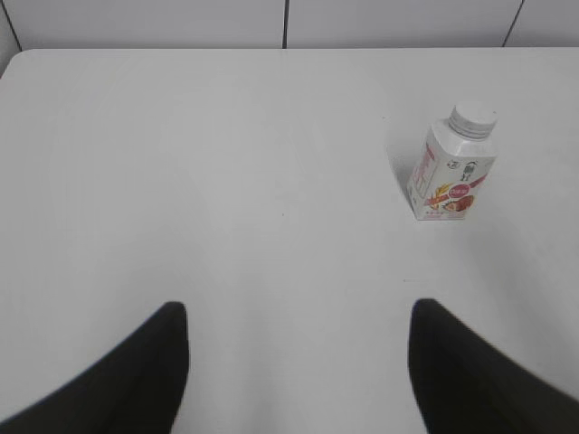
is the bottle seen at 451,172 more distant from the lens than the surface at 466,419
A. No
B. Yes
B.
